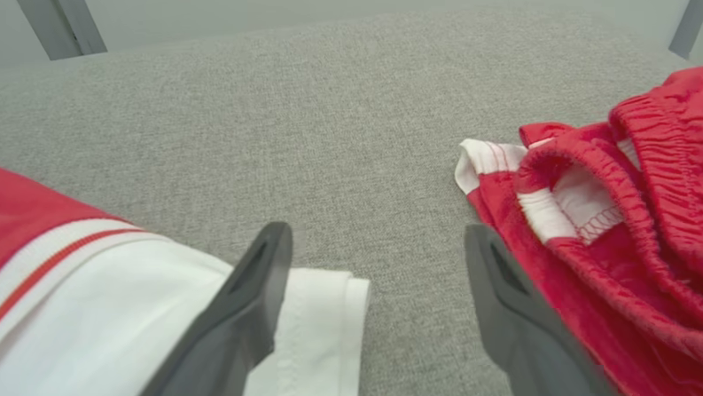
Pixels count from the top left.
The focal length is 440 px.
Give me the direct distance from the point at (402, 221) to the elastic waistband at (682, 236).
about 8.9 centimeters
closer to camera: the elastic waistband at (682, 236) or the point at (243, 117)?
the elastic waistband at (682, 236)
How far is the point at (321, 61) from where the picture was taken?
about 27.1 centimeters
